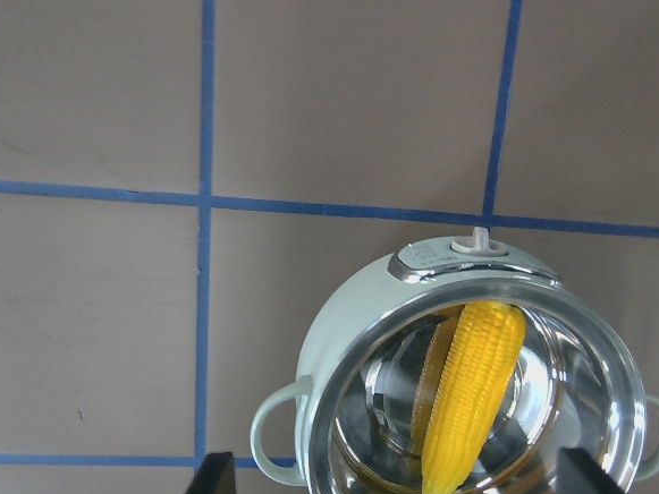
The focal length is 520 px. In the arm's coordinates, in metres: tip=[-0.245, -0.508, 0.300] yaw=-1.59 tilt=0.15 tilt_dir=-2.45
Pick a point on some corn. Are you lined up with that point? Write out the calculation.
Corn: at (489, 334)
Where the gripper would land: (330, 266)
Offset right in the picture ≈ 0.107 m
Offset up in the picture ≈ -0.033 m
Picture right, in the arm's axes = (cos(yaw), sin(yaw)) = (cos(-1.59), sin(-1.59)) = (-0.019, -1.000)
Picture up, in the arm's axes = (-sin(yaw), cos(yaw)) = (1.000, -0.019)
Move = offset right × picture right + offset up × picture up = 0.107 × (-0.019, -1.000) + (-0.033) × (1.000, -0.019) = (-0.035, -0.106) m
New position = tip + move = (-0.245, -0.508) + (-0.035, -0.106) = (-0.280, -0.614) m
Distance to move = √((-0.035)² + (-0.106)²) = 0.112 m
Lined up (within 0.02 m)? 0.112 ≥ 0.02, so no
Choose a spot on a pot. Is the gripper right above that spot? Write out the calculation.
Pot: at (575, 395)
Where the gripper would land: (330, 266)
Offset right in the picture ≈ 0.184 m
Offset up in the picture ≈ -0.091 m
Picture right, in the arm's axes = (cos(yaw), sin(yaw)) = (cos(-1.59), sin(-1.59)) = (-0.019, -1.000)
Picture up, in the arm's axes = (-sin(yaw), cos(yaw)) = (1.000, -0.019)
Move = offset right × picture right + offset up × picture up = 0.184 × (-0.019, -1.000) + (-0.091) × (1.000, -0.019) = (-0.094, -0.182) m
New position = tip + move = (-0.245, -0.508) + (-0.094, -0.182) = (-0.339, -0.690) m
Distance to move = √((-0.094)² + (-0.182)²) = 0.205 m
Lined up (within 0.02 m)? 0.205 ≥ 0.02, so no
